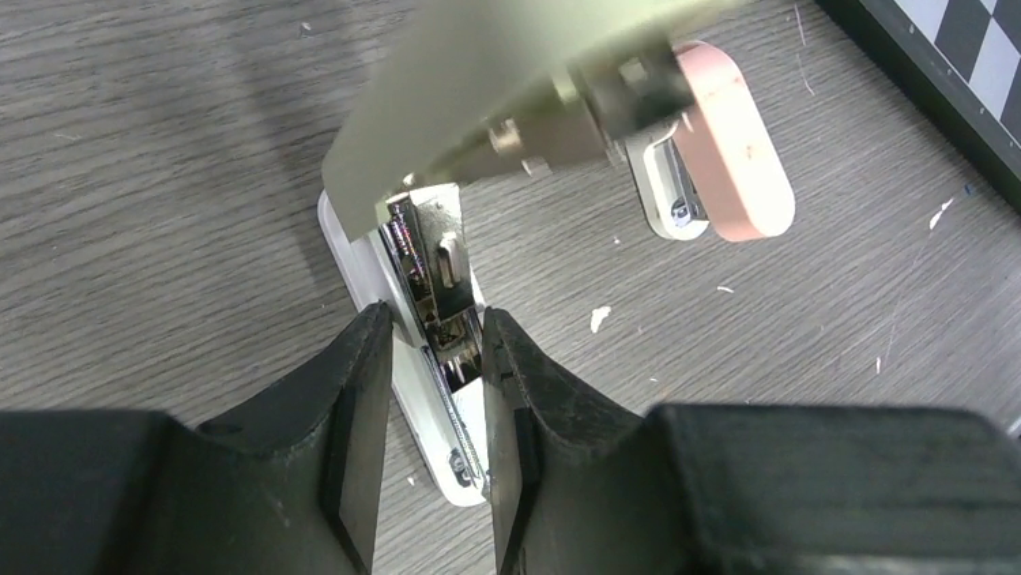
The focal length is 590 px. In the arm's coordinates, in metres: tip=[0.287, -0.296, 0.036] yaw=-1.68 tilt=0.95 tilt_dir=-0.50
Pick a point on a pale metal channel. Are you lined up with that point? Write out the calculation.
Pale metal channel: at (436, 269)
Spot straight below the gripper: (433, 322)
Gap right in the picture: about -0.004 m
Gap up in the picture: about 0.014 m
Picture right, in the arm's axes = (cos(yaw), sin(yaw)) = (cos(-1.68), sin(-1.68)) = (-0.109, -0.994)
Picture up, in the arm's axes = (-sin(yaw), cos(yaw)) = (0.994, -0.109)
Move = gap right * picture right + gap up * picture up = -0.004 * (-0.109, -0.994) + 0.014 * (0.994, -0.109) = (0.014, 0.002) m
Target = tip + move = (0.287, -0.296) + (0.014, 0.002) = (0.301, -0.294) m
Distance to move = sqrt(0.014^2 + 0.002^2) = 0.014 m
Lined up (within 0.02 m)? 0.014 < 0.02, so yes
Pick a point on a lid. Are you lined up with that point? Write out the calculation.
Lid: at (724, 139)
Spot straight below the gripper: (433, 322)
Gap right in the picture: about 0.088 m
Gap up in the picture: about 0.050 m
Picture right, in the arm's axes = (cos(yaw), sin(yaw)) = (cos(-1.68), sin(-1.68)) = (-0.109, -0.994)
Picture up, in the arm's axes = (-sin(yaw), cos(yaw)) = (0.994, -0.109)
Move = gap right * picture right + gap up * picture up = 0.088 * (-0.109, -0.994) + 0.050 * (0.994, -0.109) = (0.040, -0.093) m
Target = tip + move = (0.287, -0.296) + (0.040, -0.093) = (0.327, -0.389) m
Distance to move = sqrt(0.040^2 + (-0.093)^2) = 0.101 m
Lined up (within 0.02 m)? 0.101 >= 0.02, so no
